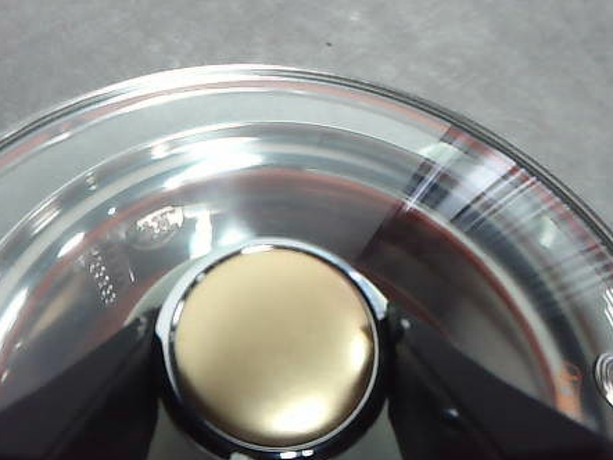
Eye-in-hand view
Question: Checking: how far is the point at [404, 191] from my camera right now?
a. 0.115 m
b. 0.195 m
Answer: b

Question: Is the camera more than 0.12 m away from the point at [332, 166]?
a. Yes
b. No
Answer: a

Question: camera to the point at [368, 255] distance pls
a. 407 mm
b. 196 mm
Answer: b

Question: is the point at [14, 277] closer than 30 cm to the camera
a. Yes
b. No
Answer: a

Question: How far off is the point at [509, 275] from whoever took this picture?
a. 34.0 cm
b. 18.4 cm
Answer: b

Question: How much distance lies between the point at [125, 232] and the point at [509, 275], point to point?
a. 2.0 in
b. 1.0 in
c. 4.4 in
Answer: c

